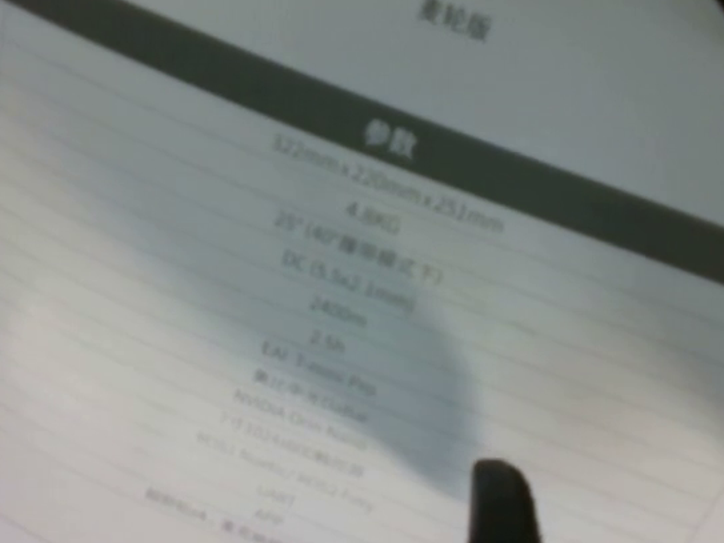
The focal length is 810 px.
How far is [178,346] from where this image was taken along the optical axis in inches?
5.32

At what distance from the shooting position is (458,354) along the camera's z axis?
122 millimetres

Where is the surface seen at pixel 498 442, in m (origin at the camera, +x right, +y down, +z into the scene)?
(0.021, 0.027, 0.125)

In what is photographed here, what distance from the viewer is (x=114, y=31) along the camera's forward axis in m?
0.122

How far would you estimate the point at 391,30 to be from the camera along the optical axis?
10.9 cm

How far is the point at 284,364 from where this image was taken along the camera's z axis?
0.130 m

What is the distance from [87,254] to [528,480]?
0.265 feet

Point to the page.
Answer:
(342, 222)

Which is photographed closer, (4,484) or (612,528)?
(612,528)

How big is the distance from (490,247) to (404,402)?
1.15 inches

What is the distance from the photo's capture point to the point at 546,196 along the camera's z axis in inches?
4.37

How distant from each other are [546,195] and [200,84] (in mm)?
52

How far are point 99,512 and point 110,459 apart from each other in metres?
0.013

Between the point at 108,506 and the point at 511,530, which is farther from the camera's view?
the point at 108,506

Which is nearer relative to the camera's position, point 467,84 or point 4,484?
point 467,84

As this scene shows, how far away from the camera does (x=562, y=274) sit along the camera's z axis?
0.114 metres

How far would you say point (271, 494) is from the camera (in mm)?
140

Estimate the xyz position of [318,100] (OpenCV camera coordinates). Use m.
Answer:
(-0.006, -0.024, 0.115)
